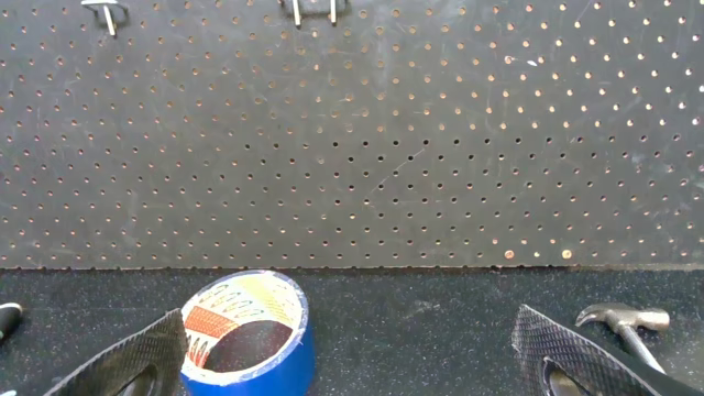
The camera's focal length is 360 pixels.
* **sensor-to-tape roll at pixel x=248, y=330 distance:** 11.0 in
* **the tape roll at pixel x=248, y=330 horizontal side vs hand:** left
